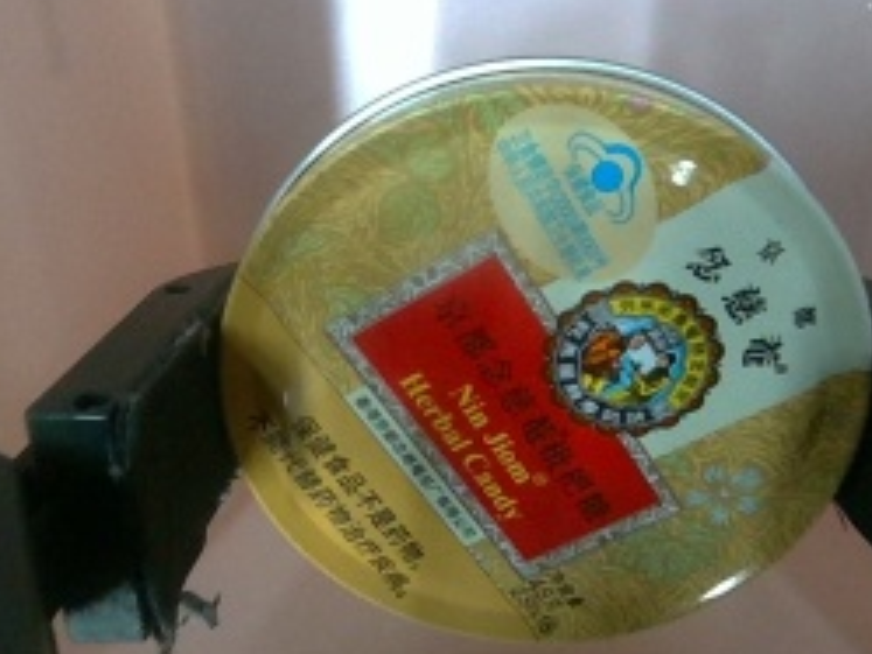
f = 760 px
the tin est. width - 6.7 centimetres
